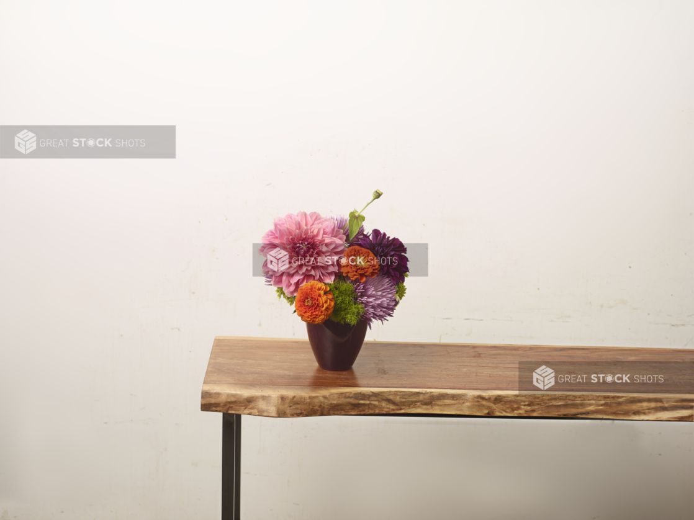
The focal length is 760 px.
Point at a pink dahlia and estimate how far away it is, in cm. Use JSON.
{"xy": [301, 251], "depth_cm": 127.9}
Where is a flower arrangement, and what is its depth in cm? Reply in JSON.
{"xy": [335, 267], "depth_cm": 129.1}
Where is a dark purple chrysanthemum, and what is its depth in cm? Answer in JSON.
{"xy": [387, 254], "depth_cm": 131.9}
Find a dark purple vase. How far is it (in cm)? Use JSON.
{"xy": [336, 343], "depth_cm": 132.7}
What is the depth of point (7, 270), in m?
1.882
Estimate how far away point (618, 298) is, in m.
1.911
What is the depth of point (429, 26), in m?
1.859
